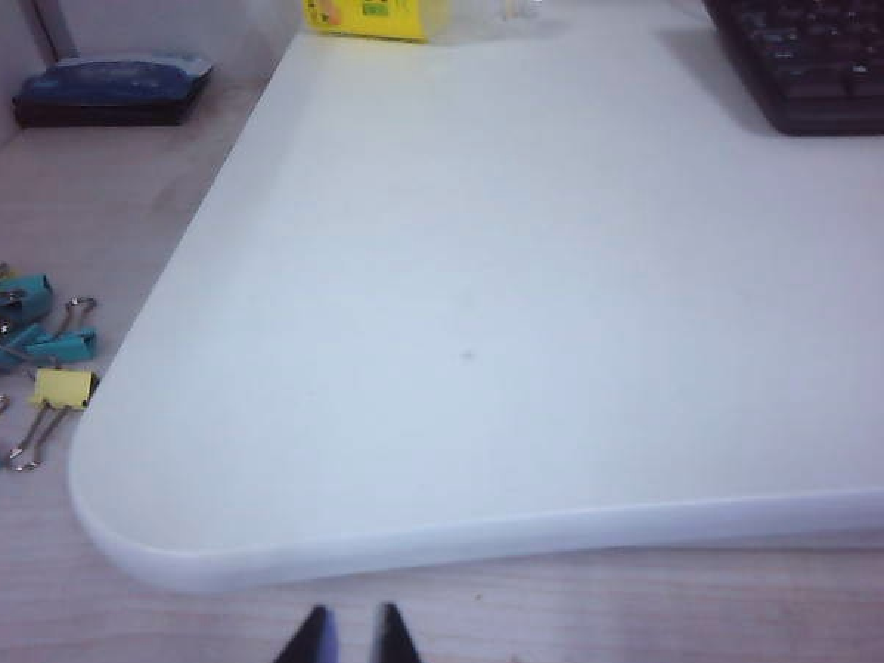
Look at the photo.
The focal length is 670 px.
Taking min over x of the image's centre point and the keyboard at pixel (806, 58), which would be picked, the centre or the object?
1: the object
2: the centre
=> 2
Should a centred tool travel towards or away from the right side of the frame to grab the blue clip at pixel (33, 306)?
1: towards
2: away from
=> 2
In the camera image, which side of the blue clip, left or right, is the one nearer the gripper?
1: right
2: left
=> 1
